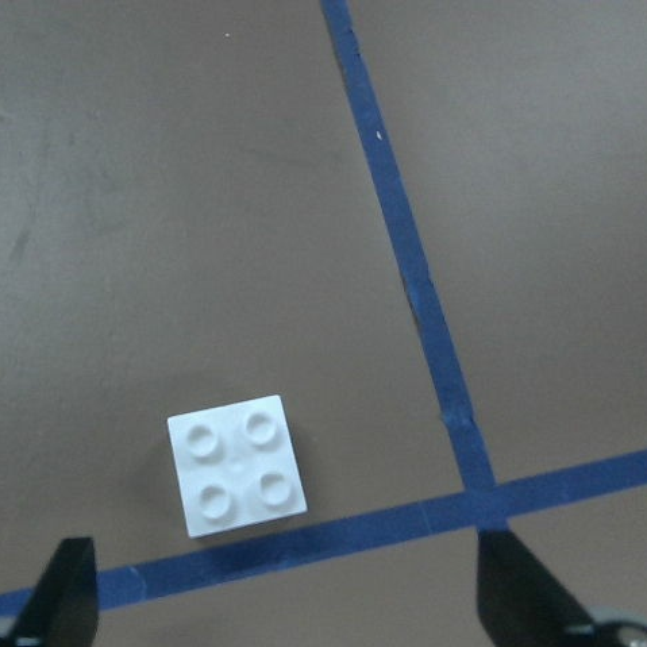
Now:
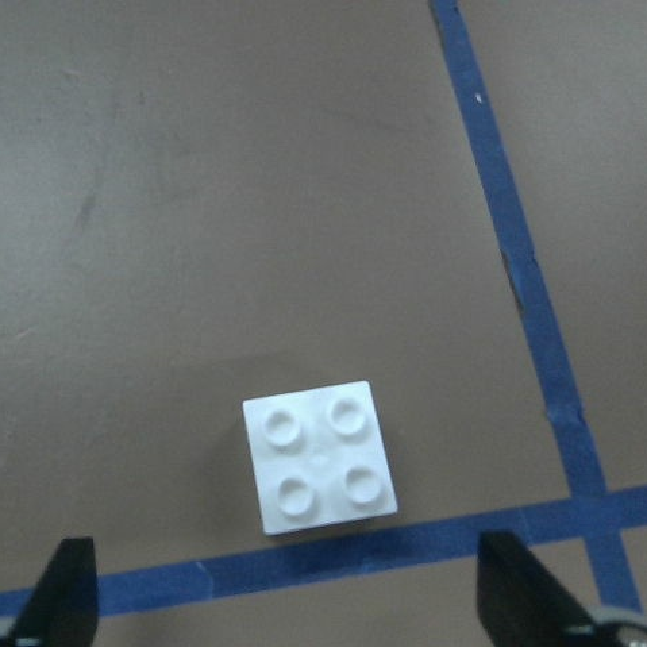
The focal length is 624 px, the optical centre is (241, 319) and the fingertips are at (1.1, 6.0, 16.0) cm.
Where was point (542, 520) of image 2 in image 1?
[439, 513]
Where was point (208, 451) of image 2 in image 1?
[138, 465]
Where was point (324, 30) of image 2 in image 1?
[239, 74]
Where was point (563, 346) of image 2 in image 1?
[456, 357]
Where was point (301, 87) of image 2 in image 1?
[219, 127]
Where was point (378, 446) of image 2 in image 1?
[289, 453]
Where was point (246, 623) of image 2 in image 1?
[177, 620]
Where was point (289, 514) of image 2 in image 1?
[210, 518]
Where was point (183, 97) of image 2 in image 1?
[110, 138]
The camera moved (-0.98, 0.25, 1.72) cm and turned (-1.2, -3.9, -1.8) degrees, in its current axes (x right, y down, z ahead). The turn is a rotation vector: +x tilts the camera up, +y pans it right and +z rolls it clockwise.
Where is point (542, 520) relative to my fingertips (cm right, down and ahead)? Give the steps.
Match in image 1: (439, 513)
Lens distortion: small
Corrected for the turn = (439, 513) rotated by (1.2, 3.9, 1.8) degrees = (479, 510)
Disparity in x = 479 - 542 = -63 px
Pixels from centre = 479 - 241 = 238 px
Depth = (focal length × move right - pixels from centre × move ahead) / disparity = (624 × (-0.98) - 238 × 1.72) / (-63) = (-611.52 - 409.36) / (-63) = -1020.88 / (-63) = 16.2 cm
Right of the camera = (x - centre x) × depth / focal length = (542 - 241) × 16.2 / 624 = 7.8 cm
Down from the camera = (y - centre y) × depth / focal length = (520 - 319) × 16.2 / 624 = 5.2 cm
From the fingertips = (right, down, depth) - fingertips = (7.8, 5.2, 16.2) - (1.1, 6.0, 16.0) = (6.7, -0.8, 0.2) cm
Would closing now pinch that exact spot? no
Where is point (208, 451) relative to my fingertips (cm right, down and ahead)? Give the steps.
Match in image 1: (138, 465)
Lens distortion: small
Corrected for the turn = (138, 465) rotated by (1.2, 3.9, 1.8) degrees = (177, 447)
Disparity in x = 177 - 208 = -31 px
Pixels from centre = 177 - 241 = -64 px
Depth = (focal length × move right - pixels from centre × move ahead) / disparity = (624 × (-0.98) - (-64) × 1.72) / (-31) = (-611.52 - (-110.08)) / (-31) = -501.44 / (-31) = 16.2 cm
Right of the camera = (x - centre x) × depth / focal length = (208 - 241) × 16.2 / 624 = -0.9 cm
Down from the camera = (y - centre y) × depth / focal length = (451 - 319) × 16.2 / 624 = 3.4 cm
From the fingertips = (right, down, depth) - fingertips = (-0.9, 3.4, 16.2) - (1.1, 6.0, 16.0) = (-2.0, -2.6, 0.2) cm
Would closing now pinch that exact spot? no
